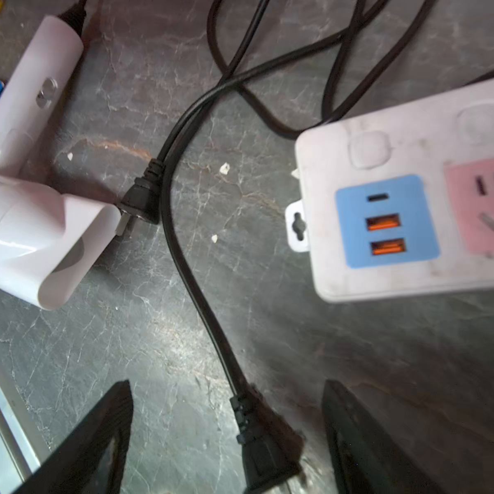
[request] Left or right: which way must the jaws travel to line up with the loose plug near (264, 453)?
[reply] Right.
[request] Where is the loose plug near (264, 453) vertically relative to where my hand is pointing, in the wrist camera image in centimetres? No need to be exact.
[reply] Down: 5 cm.
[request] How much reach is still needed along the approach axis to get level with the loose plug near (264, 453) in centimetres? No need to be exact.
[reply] 1 cm.
